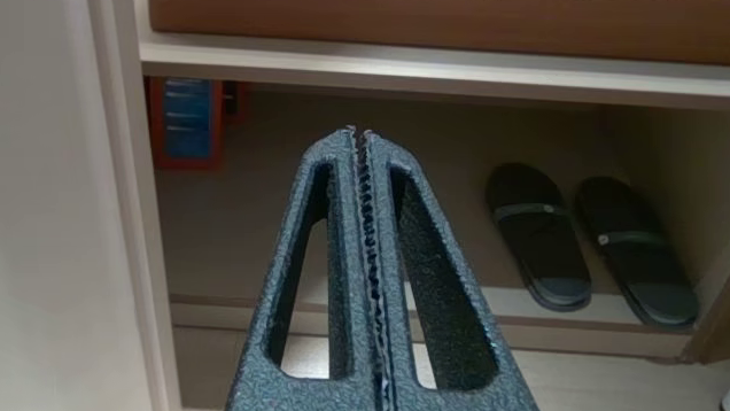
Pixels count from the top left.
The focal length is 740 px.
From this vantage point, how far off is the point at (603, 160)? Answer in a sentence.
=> Relative to the camera, the point at (603, 160) sits at a depth of 125.2 centimetres.
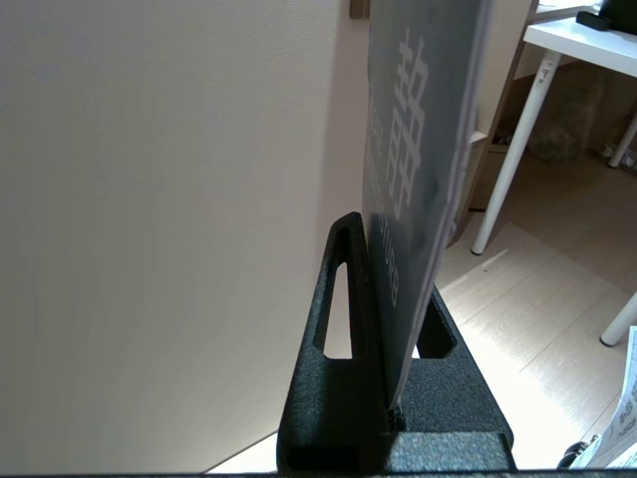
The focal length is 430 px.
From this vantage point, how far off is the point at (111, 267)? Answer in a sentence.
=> Relative to the camera, the point at (111, 267) sits at a depth of 48.2 centimetres.
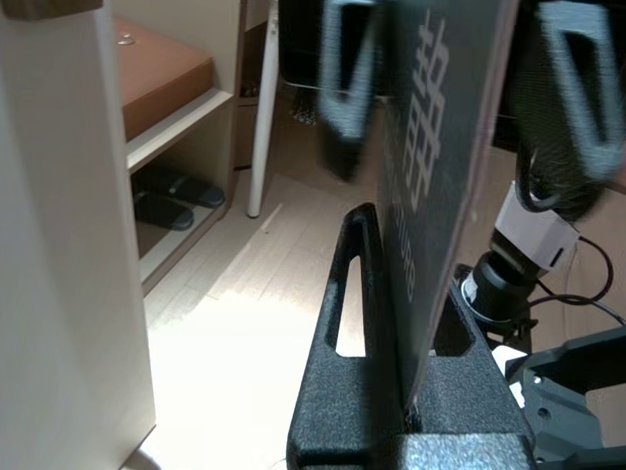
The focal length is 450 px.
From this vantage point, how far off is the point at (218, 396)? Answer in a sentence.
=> Relative to the camera, the point at (218, 396) sits at a depth of 105.3 centimetres.
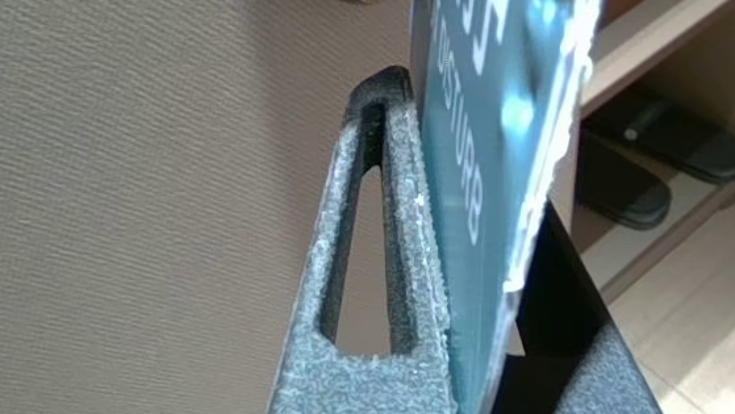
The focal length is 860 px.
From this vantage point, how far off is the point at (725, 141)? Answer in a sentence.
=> Relative to the camera, the point at (725, 141) sits at a depth of 114.1 centimetres.
